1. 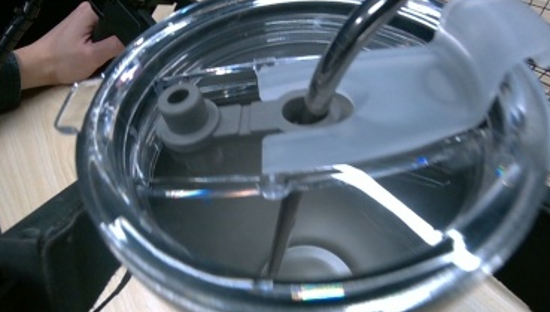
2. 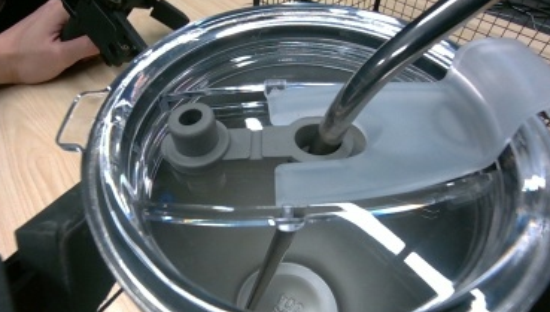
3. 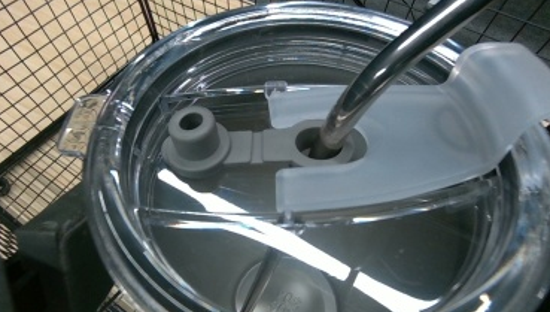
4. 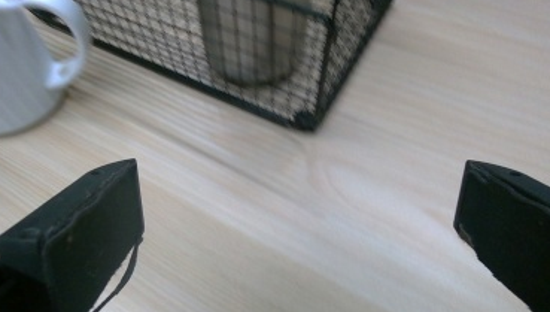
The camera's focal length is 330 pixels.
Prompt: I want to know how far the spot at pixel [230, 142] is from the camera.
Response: about 24.2 cm

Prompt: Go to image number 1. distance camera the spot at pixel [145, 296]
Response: about 20.0 cm

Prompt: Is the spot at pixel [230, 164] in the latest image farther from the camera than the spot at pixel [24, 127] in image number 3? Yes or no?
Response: no

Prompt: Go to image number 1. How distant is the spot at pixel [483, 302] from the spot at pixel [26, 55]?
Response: about 44.0 cm

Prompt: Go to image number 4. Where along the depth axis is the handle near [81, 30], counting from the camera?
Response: about 21.4 cm

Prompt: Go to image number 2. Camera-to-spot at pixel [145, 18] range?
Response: about 41.2 cm

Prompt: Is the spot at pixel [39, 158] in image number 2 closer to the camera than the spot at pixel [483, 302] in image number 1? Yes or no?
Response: no

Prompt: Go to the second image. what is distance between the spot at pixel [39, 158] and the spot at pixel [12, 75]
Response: about 11.6 cm

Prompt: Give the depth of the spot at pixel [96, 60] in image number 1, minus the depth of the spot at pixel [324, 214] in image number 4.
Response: 11.8 cm

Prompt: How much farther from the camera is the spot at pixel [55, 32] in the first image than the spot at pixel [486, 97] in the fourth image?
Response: 6.0 cm

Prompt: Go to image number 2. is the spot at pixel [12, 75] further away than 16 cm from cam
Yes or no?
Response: yes

